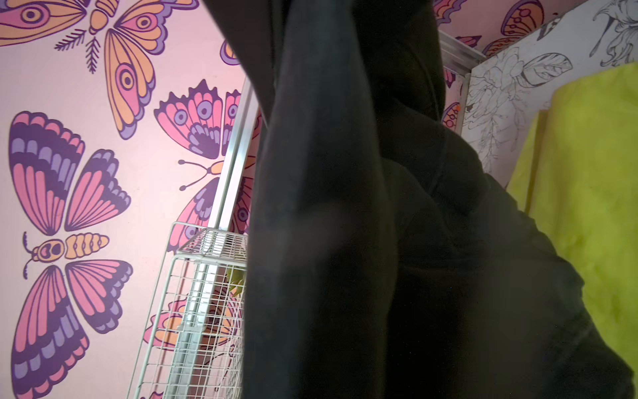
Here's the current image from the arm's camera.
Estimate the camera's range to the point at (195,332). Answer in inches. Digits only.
12.2
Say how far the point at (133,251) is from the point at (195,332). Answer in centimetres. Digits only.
14.7
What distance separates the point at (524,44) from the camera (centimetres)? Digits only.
36.3
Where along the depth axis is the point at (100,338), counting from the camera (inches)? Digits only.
12.6
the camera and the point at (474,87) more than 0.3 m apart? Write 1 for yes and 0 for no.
1
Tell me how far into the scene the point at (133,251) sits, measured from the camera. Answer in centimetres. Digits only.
33.5
